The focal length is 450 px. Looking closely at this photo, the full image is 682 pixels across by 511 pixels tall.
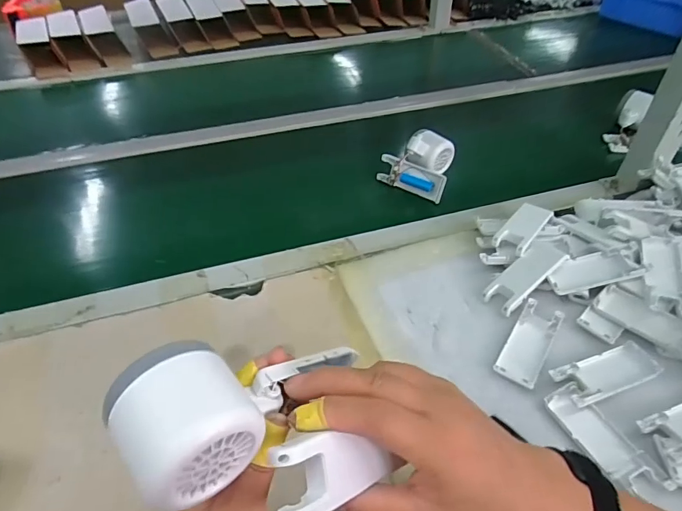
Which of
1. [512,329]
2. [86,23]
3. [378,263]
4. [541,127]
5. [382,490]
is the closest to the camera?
[382,490]

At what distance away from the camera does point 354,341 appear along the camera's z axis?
48.0cm

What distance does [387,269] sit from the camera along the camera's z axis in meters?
0.531

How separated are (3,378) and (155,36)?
2.692 feet

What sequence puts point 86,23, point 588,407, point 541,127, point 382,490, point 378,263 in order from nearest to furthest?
1. point 382,490
2. point 588,407
3. point 378,263
4. point 541,127
5. point 86,23

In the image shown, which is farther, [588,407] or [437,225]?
[437,225]

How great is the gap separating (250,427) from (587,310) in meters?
0.412

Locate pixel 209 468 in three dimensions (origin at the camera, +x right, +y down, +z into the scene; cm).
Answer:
(-5.9, 9.6, 20.3)

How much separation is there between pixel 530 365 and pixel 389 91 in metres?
0.857

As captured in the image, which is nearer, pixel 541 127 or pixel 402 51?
pixel 541 127

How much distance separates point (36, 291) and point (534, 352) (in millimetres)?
1143

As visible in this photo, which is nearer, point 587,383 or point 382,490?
point 382,490

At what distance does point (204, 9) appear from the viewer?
1057 mm

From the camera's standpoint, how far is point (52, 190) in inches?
42.53

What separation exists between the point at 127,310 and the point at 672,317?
576 mm

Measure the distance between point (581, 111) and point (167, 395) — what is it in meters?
0.825

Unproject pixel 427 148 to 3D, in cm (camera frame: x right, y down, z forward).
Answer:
(12.3, -15.1, 63.9)

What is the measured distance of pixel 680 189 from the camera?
555 millimetres

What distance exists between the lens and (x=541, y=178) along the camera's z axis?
0.877 m

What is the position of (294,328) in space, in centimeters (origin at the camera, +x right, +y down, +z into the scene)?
(-5.1, 8.0, 49.5)

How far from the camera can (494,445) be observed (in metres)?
0.244

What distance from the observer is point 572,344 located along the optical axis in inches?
17.99

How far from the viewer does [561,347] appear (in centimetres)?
45.6
